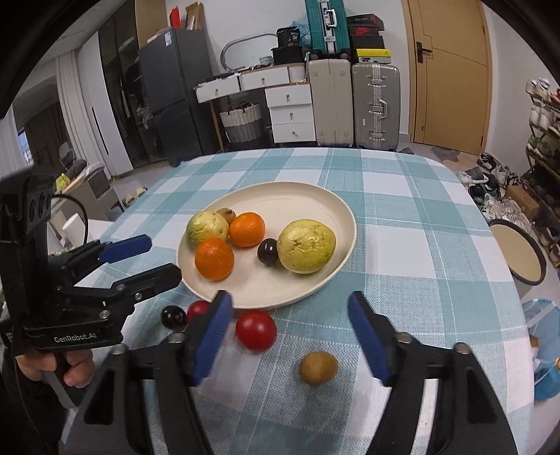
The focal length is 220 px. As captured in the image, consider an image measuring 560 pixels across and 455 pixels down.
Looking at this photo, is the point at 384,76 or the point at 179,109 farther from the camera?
the point at 179,109

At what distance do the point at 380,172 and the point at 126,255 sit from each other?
1.294 ft

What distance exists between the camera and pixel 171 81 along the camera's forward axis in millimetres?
1450

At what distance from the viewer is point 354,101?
4.402ft

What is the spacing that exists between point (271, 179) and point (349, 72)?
149.7 cm

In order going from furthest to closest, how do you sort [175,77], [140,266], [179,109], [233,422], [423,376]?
[179,109] → [175,77] → [140,266] → [233,422] → [423,376]

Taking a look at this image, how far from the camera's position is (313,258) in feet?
0.57

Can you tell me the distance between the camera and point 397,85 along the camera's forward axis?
1.13m

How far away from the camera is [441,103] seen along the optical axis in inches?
59.40

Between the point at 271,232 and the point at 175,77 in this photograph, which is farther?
the point at 175,77

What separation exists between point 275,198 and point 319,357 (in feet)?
0.74

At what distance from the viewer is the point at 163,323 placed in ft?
0.52

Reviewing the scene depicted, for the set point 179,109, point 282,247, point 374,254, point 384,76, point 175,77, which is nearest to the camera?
point 282,247

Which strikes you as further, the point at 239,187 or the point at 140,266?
the point at 239,187

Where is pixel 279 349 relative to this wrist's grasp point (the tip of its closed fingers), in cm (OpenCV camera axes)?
(-1.0, 4.8, 2.4)

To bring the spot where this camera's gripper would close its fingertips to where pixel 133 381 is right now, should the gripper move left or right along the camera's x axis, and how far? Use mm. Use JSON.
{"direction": "left", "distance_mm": 60}

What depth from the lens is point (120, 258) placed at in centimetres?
16.6

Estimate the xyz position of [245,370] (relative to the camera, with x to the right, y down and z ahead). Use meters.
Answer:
(-0.035, 0.099, 0.142)

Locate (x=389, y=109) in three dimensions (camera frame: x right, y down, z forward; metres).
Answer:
(0.762, -1.013, 1.287)

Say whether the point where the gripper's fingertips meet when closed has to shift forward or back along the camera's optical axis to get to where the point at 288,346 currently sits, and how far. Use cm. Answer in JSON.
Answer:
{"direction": "forward", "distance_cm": 2.5}

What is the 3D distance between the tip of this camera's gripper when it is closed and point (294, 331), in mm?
50

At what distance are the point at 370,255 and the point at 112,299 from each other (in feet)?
0.74

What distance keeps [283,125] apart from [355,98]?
0.65 metres

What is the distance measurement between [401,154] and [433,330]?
39.3 centimetres

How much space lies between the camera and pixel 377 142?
1.50 metres

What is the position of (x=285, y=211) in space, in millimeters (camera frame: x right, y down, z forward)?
(-6, -39, 276)

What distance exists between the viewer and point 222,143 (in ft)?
6.77
